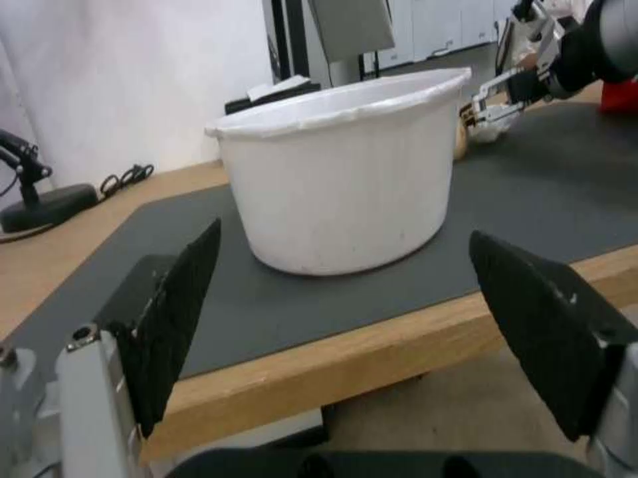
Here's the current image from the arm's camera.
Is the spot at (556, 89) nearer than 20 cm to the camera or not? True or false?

False.

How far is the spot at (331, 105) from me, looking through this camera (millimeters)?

399 mm.

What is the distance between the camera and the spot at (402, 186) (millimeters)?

236 mm.

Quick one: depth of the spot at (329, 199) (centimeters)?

23.0 cm.

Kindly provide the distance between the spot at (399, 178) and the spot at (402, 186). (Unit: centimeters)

0.6 cm.

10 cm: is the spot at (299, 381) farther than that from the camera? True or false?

True.

